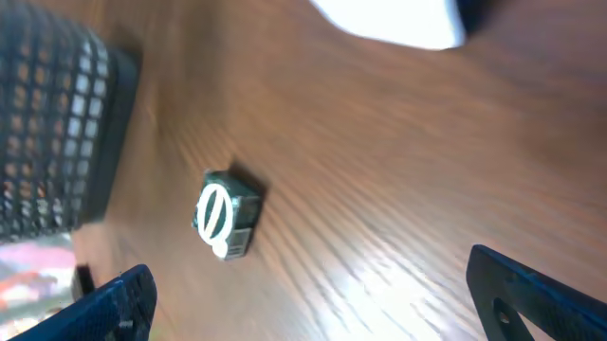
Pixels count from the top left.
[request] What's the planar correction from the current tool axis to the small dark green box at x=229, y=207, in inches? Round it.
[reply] left: 3, then down: 3
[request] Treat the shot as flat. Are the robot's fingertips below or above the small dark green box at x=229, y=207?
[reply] below
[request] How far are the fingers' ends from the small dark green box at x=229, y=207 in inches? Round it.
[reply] 7
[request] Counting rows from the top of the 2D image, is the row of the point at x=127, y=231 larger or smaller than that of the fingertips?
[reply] smaller
